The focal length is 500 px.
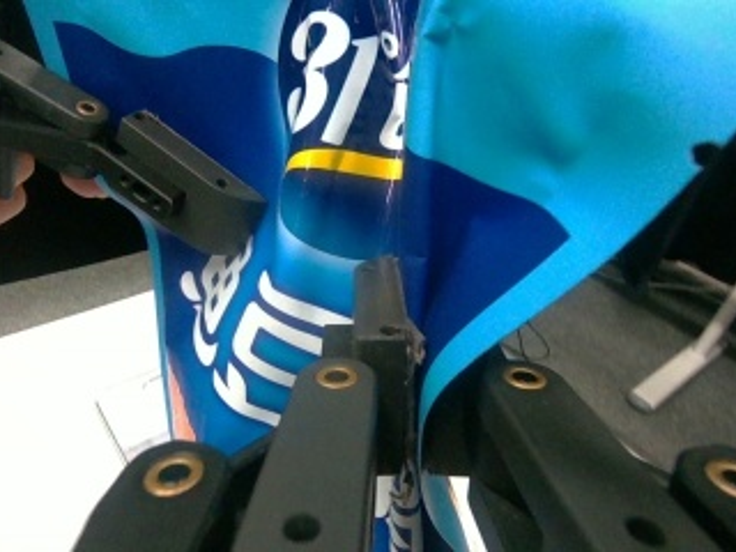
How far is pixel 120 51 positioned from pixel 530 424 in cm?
13.5

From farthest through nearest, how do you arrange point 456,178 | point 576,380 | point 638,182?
point 576,380 → point 456,178 → point 638,182

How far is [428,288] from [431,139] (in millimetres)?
25

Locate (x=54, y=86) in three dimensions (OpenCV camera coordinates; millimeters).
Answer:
(-79, -48, 122)

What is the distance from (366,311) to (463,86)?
0.038m

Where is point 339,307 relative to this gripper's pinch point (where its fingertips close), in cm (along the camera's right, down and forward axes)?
(-1.2, 0.1, 0.7)

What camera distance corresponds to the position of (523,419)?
0.065 metres

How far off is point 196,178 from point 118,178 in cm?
2.2

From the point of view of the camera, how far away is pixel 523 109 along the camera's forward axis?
0.217ft

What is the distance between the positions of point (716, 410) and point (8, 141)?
1.712 meters

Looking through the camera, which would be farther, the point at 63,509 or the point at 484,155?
the point at 63,509

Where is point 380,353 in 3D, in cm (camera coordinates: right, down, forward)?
(0.2, 1.2, 7.8)

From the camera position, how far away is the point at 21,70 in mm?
119

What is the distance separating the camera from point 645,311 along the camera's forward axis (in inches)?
68.14

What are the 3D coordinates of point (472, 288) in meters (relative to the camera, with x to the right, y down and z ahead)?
(0.016, 0.002, 0.075)

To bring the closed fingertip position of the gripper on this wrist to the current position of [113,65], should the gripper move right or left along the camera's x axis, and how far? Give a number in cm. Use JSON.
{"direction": "left", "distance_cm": 7.4}

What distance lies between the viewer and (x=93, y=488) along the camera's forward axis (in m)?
0.390

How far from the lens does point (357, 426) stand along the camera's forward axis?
6.2 centimetres

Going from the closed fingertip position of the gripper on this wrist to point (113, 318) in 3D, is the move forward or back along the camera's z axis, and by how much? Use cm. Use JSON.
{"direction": "forward", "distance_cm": 43.3}

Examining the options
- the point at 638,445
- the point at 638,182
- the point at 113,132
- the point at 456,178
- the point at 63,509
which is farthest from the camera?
the point at 638,445

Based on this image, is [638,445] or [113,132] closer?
[113,132]

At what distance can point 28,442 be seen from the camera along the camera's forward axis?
414mm

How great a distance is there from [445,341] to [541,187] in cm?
2.8

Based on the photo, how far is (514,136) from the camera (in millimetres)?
68

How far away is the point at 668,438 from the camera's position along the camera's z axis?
130.8 centimetres

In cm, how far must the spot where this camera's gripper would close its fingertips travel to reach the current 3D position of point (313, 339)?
2.4

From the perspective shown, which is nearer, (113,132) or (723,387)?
(113,132)
